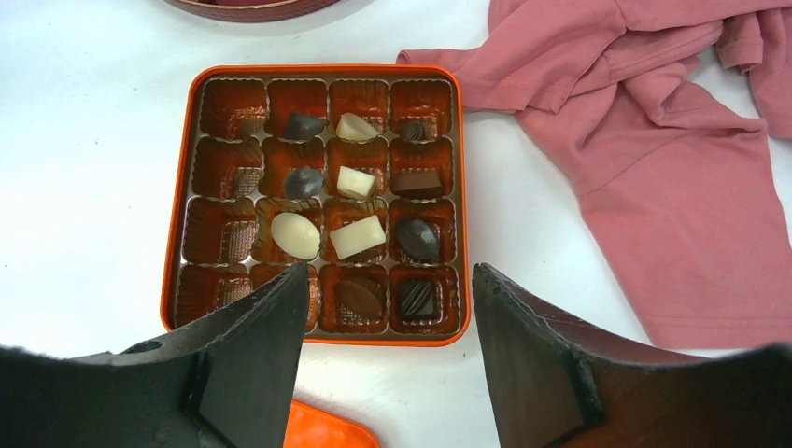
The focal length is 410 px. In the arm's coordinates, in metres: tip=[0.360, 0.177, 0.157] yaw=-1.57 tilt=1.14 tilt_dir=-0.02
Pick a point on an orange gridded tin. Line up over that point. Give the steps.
Orange gridded tin: at (171, 252)
Going straight down, the gripper lands at: (385, 296)
Offset right in the picture: about -0.129 m
Offset up in the picture: about 0.024 m
Picture right, in the arm's axes = (cos(yaw), sin(yaw)) = (cos(-1.57), sin(-1.57)) = (0.001, -1.000)
Picture up, in the arm's axes = (-sin(yaw), cos(yaw)) = (1.000, 0.001)
Move = offset right * picture right + offset up * picture up = -0.129 * (0.001, -1.000) + 0.024 * (1.000, 0.001) = (0.024, 0.129) m
Target = tip + move = (0.360, 0.177) + (0.024, 0.129) = (0.384, 0.306) m
Distance to move = sqrt(0.024^2 + 0.129^2) = 0.131 m
Lined up already (within 0.02 m)? 0.131 >= 0.02, so no
